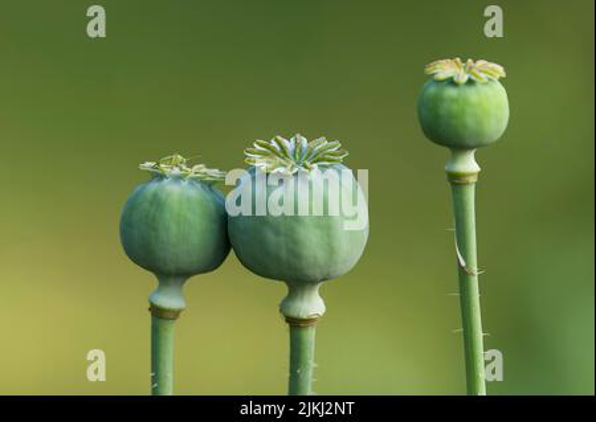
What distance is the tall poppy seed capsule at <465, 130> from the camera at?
18.9 inches
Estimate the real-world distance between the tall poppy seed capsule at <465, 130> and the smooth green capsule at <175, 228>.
3.6 inches
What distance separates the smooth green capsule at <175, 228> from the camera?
18.3 inches
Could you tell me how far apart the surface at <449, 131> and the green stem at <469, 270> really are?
1.7 inches
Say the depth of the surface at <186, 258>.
18.5 inches
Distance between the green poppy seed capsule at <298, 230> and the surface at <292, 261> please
0.4 inches
